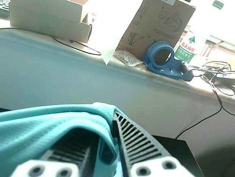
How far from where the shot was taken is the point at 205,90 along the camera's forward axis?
533 millimetres

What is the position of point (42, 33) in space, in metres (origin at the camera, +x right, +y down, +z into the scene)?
(-0.190, -0.137, 0.436)

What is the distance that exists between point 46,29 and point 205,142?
2.341 ft

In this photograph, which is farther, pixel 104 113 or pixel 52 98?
pixel 52 98

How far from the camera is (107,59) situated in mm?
436

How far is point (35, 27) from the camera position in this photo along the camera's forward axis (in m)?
0.425

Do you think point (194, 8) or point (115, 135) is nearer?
point (115, 135)

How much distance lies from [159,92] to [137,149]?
18.36 inches

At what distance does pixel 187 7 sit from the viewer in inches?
17.85

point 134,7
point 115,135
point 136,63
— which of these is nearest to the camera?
point 115,135

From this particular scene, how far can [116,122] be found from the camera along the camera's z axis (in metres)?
0.121

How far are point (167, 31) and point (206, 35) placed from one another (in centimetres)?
13.0

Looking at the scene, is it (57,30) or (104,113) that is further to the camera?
(57,30)

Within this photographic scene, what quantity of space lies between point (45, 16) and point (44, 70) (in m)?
0.147

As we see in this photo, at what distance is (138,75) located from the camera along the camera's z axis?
48.9cm

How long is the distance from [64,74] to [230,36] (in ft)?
2.937

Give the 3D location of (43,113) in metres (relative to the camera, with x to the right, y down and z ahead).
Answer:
(-0.053, 0.020, 0.122)

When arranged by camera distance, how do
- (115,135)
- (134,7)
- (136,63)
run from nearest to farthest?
1. (115,135)
2. (134,7)
3. (136,63)

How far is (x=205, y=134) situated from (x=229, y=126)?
92 mm

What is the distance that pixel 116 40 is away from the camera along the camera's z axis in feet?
1.332

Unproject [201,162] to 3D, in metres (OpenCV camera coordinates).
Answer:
(0.395, 0.347, 0.768)

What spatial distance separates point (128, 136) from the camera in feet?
0.330

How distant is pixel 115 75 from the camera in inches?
19.48
